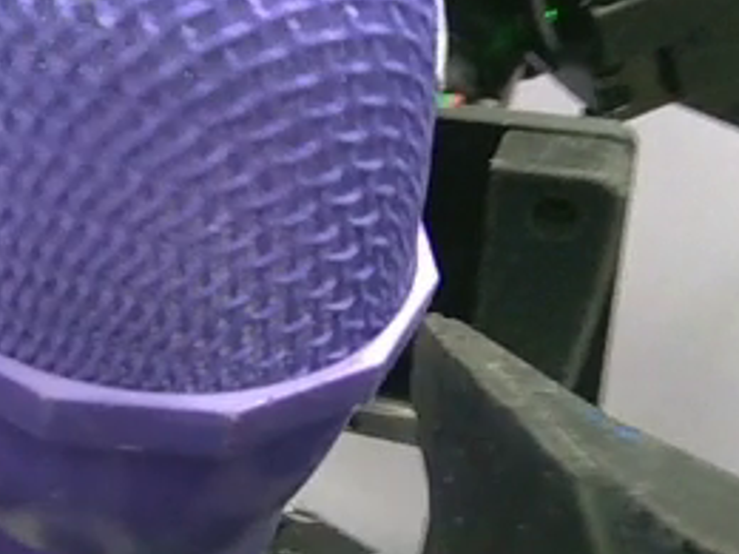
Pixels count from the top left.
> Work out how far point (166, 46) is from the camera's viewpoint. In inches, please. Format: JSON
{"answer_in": 3.2}
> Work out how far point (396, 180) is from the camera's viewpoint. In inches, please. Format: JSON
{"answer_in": 3.7}
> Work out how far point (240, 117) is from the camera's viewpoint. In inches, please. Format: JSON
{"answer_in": 3.2}
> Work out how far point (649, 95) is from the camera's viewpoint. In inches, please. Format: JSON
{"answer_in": 11.3}
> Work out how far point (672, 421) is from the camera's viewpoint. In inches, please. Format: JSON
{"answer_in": 29.5}
